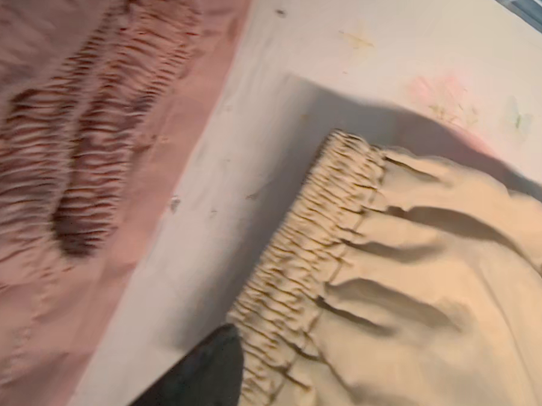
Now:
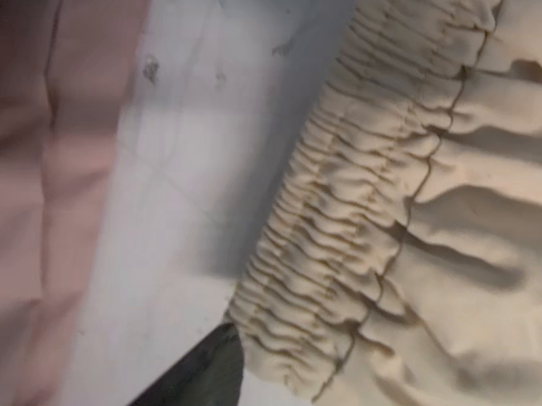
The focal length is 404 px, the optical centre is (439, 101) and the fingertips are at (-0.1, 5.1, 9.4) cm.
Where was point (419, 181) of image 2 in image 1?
[333, 271]
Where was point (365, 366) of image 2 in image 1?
[290, 398]
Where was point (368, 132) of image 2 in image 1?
[309, 238]
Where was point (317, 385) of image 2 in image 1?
out of view
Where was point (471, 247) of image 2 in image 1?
[361, 311]
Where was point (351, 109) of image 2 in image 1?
[301, 225]
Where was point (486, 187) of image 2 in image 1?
[371, 280]
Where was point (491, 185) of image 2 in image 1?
[374, 279]
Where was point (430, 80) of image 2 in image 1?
[344, 213]
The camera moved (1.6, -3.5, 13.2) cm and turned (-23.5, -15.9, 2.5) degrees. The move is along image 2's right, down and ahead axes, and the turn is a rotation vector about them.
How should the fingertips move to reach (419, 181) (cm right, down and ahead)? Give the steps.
In image 1: (333, 271)
Lens distortion: small, but non-square pixels can throw off triangulation
Depth ≈ 13.7 cm
Right of the camera ≈ -0.6 cm
Down from the camera ≈ 2.5 cm
From the fingertips = (right, down, depth) - fingertips = (-0.6, 2.5, 13.7) - (-0.1, 5.1, 9.4) = (-0.5, -2.6, 4.3) cm
If I closed now, would that point be between the fingertips? no
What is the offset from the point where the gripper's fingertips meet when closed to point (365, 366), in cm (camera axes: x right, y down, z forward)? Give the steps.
In image 1: (290, 398)
Lens distortion: small
Without the rotation = (290, 398) rotated by (23.5, 15.9, -2.5) degrees = (431, 187)
Shift in y = 187 - 366 = -179 px
Pixels from centre = 187 - 101 = 86 px
Depth = (focal length · move down - pixels from centre · move ahead) / shift = (404 · (-3.5) - 86 · 13.2) / (-179) = (-1414 - 1135.2) / (-179) = -2549.2 / (-179) = 14.2 cm
Right of the camera ≈ -2.6 cm
Down from the camera ≈ 8.7 cm
From the fingertips = (right, down, depth) - fingertips = (-2.6, 8.7, 14.2) - (-0.1, 5.1, 9.4) = (-2.5, 3.6, 4.8) cm
If I closed now, would that point be between the fingertips? no
